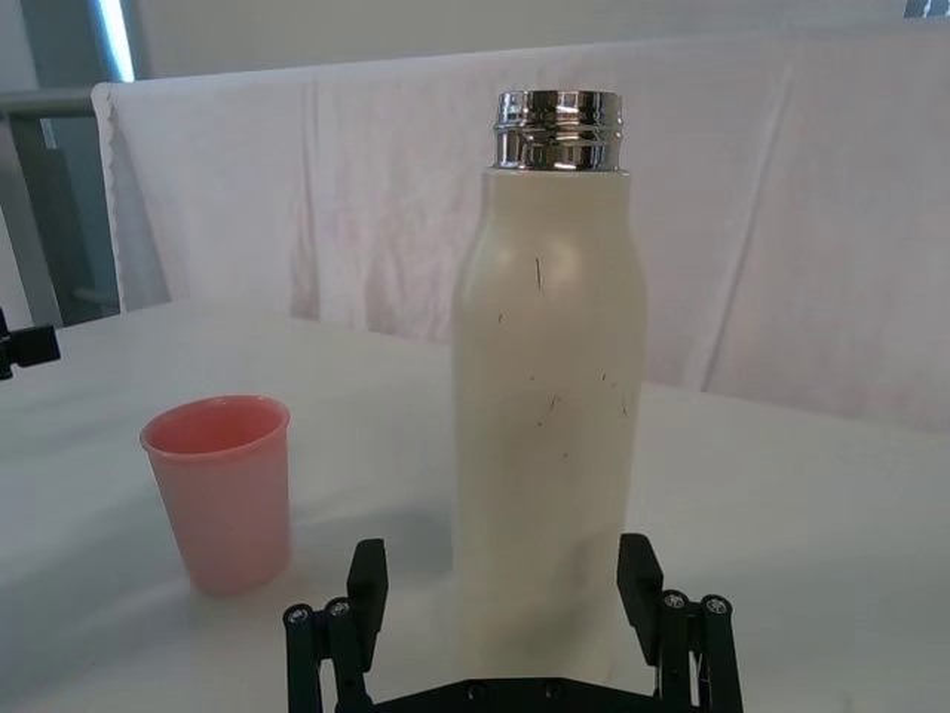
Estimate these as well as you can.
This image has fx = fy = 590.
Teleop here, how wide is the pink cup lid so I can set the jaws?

0.057 m.

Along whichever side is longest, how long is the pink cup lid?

0.100 m.

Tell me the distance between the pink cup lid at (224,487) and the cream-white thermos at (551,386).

0.170 m.

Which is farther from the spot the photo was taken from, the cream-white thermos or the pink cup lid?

The pink cup lid.

